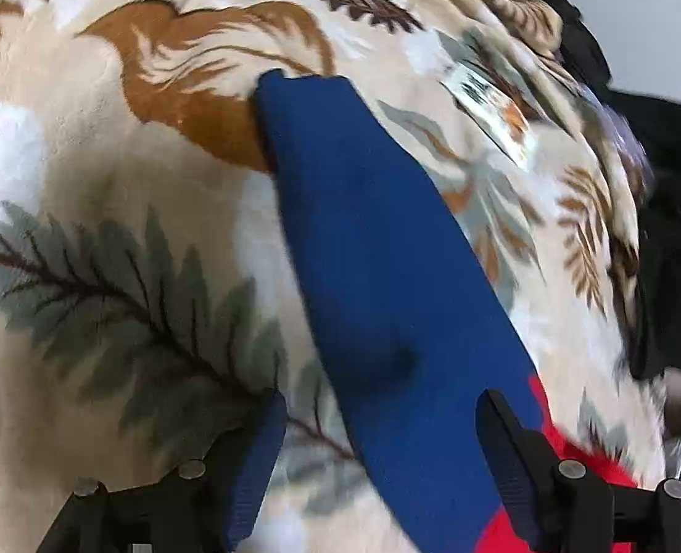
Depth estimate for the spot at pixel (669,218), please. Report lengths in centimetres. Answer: 34.6 centimetres or so.
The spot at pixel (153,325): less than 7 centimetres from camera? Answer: no
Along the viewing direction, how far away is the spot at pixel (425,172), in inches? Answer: Close to 7.8 inches.
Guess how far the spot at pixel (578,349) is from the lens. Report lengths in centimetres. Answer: Somewhere near 26.2 centimetres.
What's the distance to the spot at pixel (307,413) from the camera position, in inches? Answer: Looks like 5.3 inches.
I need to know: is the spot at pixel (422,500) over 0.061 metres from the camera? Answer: yes
